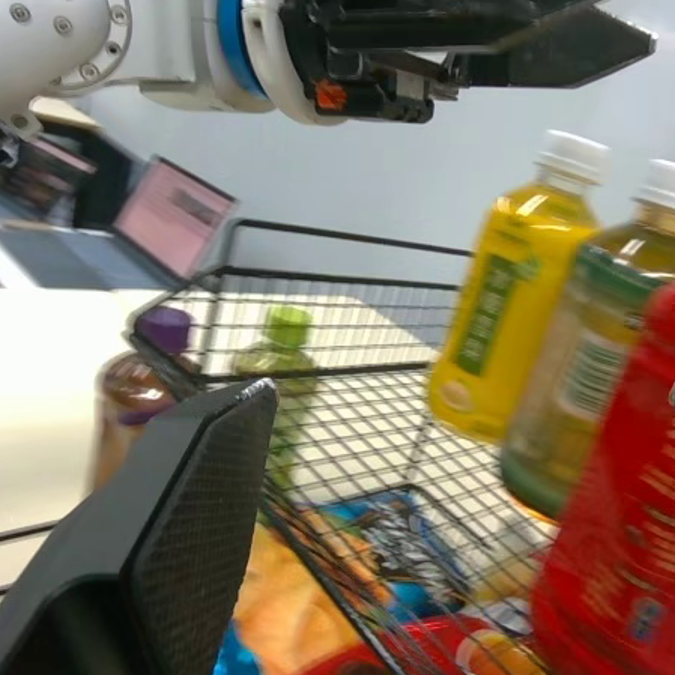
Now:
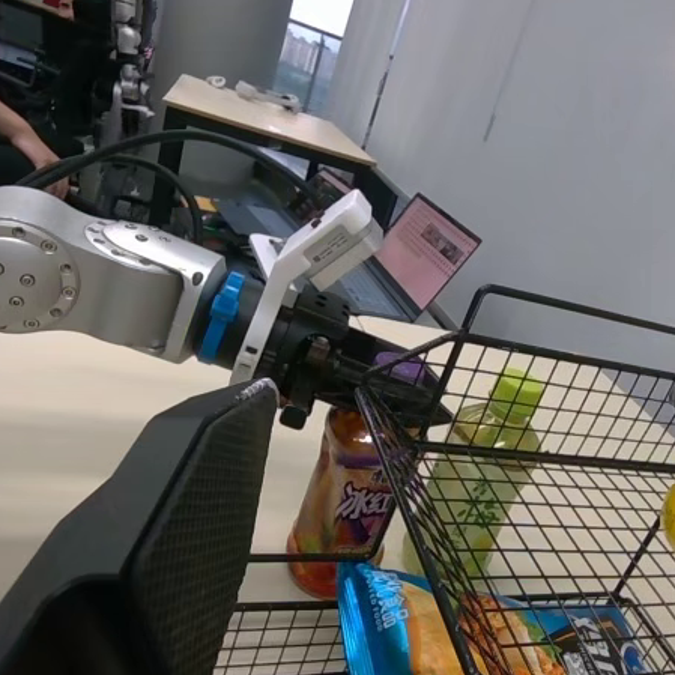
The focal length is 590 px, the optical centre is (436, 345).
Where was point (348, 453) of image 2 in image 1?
[129, 411]
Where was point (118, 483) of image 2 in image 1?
on the gripper
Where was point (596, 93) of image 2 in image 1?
hidden
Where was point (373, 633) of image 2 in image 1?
hidden
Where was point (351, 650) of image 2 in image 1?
hidden
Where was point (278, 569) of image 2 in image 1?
hidden
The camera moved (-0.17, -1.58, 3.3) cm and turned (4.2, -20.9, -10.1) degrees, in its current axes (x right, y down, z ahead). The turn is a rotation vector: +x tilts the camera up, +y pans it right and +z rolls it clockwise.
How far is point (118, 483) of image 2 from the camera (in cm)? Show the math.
Same point in image 1: it moves with the camera, so can't triangulate
Depth by eye ≈ 6.5 cm
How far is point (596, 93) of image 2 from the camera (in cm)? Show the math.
Same point in image 1: hidden, so can't triangulate
Depth by eye ≈ 100.7 cm
